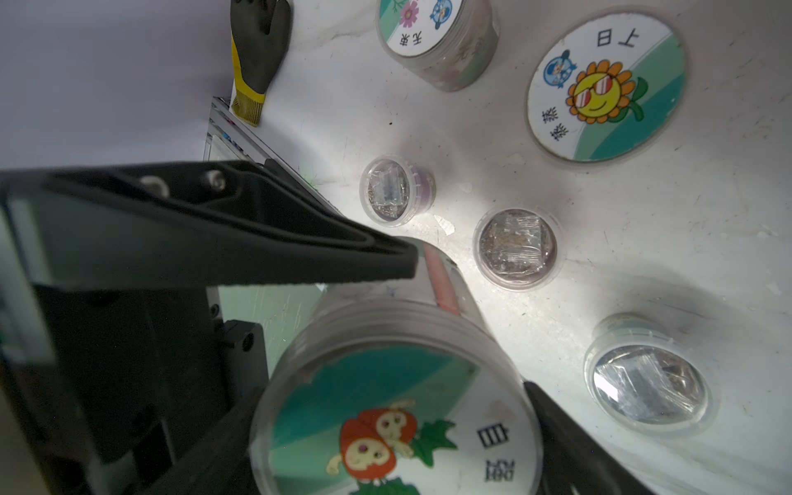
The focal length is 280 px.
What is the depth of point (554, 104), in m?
0.177
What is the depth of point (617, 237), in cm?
23.8
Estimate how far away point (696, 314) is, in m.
0.218
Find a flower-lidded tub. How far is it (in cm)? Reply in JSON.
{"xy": [438, 36], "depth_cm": 21.0}
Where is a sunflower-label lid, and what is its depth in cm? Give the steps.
Pixel: (609, 78)
Endpoints: (563, 37), (649, 137)
Size in pixels = √((649 - 563)² + (137 - 37)²) = 132 px
Real size ≈ 7.5 cm
Distance = focal length · real size / size in pixels = 280 · 7.5 / 132 = 15.9 cm
